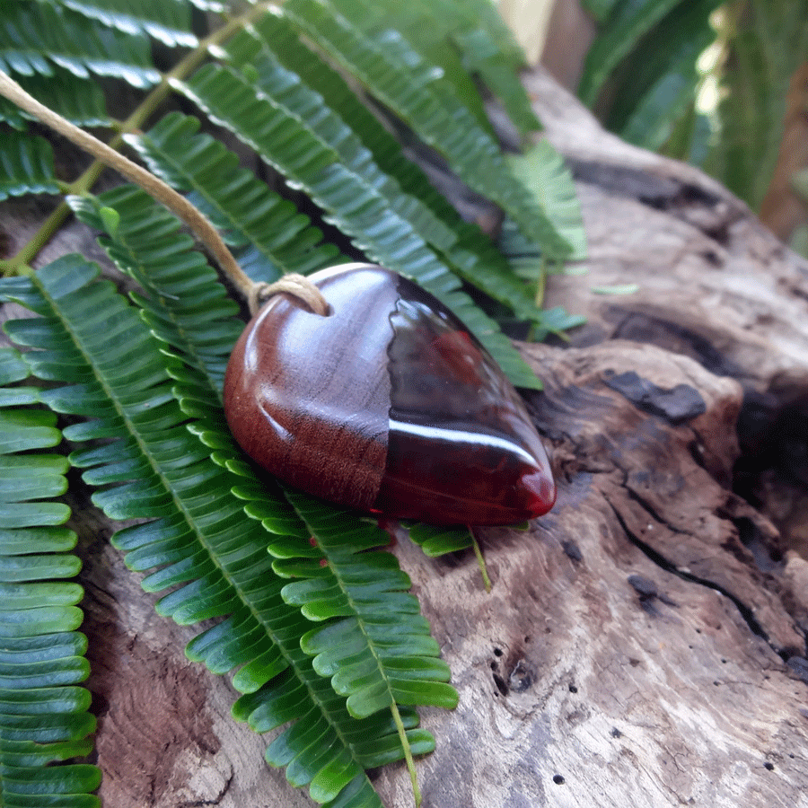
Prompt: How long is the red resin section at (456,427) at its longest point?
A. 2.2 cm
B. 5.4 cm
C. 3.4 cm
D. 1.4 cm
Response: C. 3.4 cm

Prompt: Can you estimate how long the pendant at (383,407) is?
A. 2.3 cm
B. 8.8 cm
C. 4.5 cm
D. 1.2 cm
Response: C. 4.5 cm

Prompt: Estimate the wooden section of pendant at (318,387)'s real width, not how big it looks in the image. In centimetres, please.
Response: 2.1 cm

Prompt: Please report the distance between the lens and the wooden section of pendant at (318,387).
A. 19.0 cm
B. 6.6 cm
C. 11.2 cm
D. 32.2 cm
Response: C. 11.2 cm

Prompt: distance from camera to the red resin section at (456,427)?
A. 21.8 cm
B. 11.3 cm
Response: B. 11.3 cm

